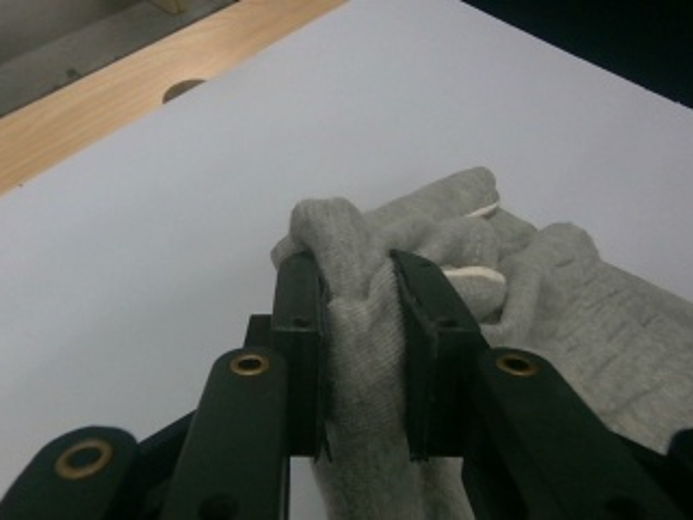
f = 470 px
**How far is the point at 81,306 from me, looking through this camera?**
245 mm

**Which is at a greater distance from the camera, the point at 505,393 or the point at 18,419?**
The point at 18,419

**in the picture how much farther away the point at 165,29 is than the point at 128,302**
1192 mm

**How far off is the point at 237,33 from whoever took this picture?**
427 mm

